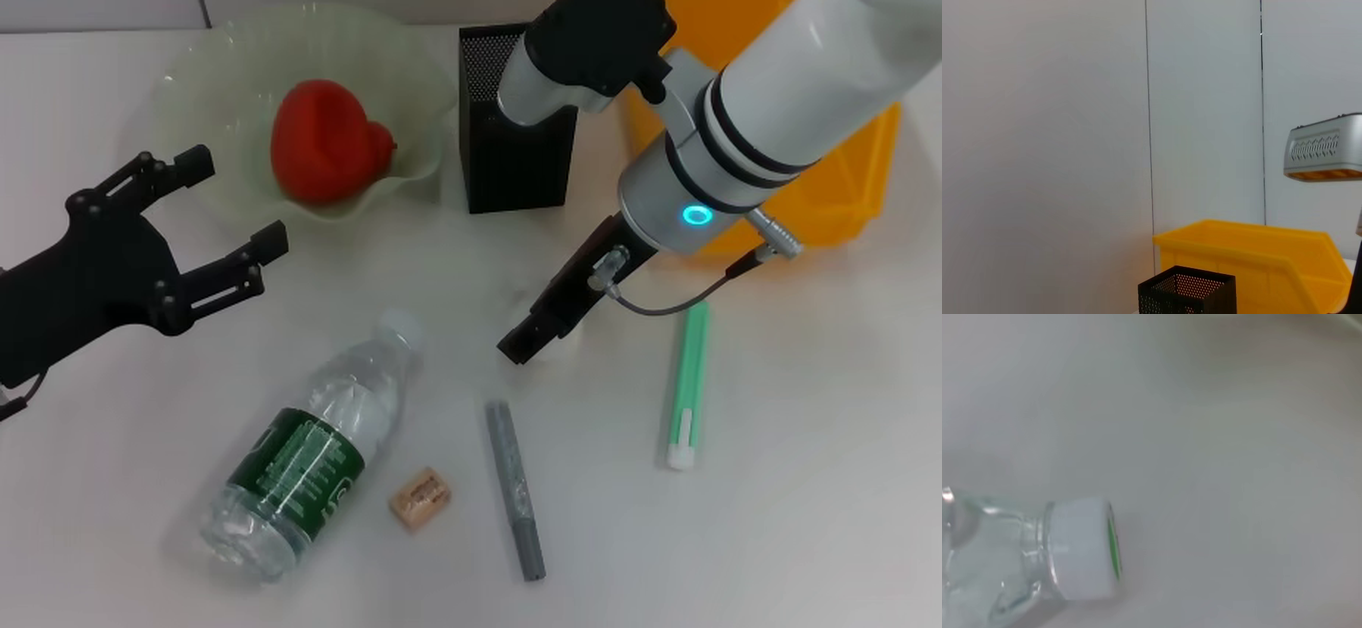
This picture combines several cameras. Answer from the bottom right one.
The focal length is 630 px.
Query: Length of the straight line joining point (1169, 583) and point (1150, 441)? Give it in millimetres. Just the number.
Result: 56
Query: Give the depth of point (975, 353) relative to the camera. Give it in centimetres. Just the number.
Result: 27.3
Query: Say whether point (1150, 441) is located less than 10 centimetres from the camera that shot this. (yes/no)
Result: no
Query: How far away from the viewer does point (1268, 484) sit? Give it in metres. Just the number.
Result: 0.234
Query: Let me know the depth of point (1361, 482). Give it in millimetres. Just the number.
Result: 229
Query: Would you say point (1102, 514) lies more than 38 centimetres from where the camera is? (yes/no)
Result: no
